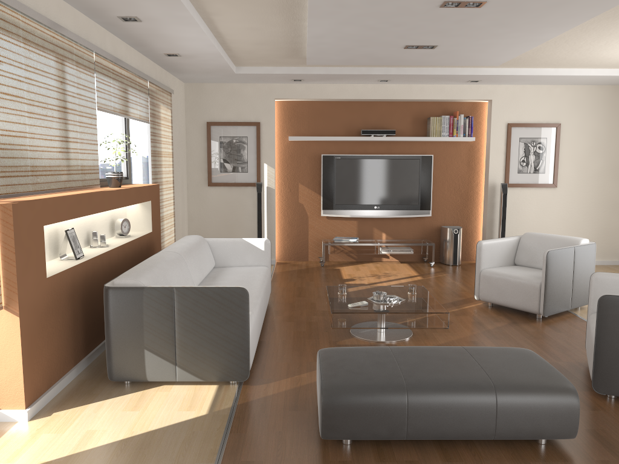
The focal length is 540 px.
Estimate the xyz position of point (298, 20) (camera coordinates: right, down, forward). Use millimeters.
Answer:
(-92, -1746, 4417)

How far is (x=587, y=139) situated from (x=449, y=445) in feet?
20.3

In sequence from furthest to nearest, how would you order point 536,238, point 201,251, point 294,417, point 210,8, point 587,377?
point 536,238
point 201,251
point 210,8
point 587,377
point 294,417

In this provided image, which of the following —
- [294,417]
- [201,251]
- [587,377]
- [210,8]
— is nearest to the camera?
[294,417]

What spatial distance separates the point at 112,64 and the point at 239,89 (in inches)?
116

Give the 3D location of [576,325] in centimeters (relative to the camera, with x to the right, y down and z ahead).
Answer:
(238, 83, 477)

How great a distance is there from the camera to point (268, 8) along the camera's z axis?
161 inches

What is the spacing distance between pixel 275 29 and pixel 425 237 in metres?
4.17

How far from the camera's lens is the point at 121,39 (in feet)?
15.7

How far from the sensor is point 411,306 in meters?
4.24

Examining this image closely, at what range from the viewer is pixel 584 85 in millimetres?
7380

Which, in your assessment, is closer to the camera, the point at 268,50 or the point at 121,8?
the point at 121,8

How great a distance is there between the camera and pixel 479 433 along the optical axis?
2.63 metres

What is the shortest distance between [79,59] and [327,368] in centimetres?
282

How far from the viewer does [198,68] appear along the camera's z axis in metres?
6.20

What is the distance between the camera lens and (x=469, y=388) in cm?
263

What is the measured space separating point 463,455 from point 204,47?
163 inches

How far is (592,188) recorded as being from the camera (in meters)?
7.55

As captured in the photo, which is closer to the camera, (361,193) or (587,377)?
(587,377)

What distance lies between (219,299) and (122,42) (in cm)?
284

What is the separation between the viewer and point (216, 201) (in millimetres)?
7523

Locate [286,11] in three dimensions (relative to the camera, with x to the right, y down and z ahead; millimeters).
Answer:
(-181, -1715, 4174)

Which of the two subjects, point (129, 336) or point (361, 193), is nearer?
point (129, 336)
